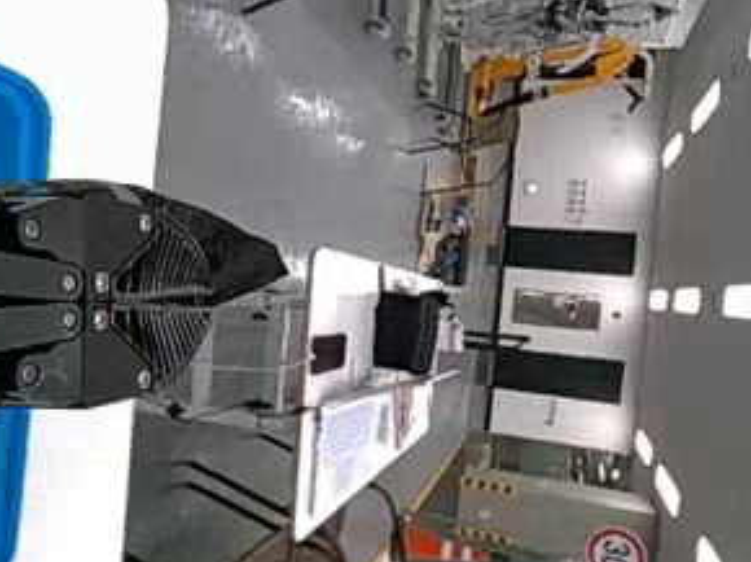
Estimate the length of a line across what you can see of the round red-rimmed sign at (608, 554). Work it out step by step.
Real size ≈ 45.0 cm
Endpoints: (586, 554), (646, 554)
Apparent size = 646 − 586 = 60 px
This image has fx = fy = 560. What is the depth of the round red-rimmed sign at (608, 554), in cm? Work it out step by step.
Distance = focal length × real size ÷ apparent size = 560 × 45.0 ÷ 60 = 420.0 cm
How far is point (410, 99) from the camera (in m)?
3.987
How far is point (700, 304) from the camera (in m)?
5.901
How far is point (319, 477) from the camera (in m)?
1.177
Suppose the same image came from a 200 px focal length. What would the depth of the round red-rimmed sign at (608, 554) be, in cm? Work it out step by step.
Distance = focal length × real size ÷ apparent size = 200 × 45.0 ÷ 60 = 150.0 cm
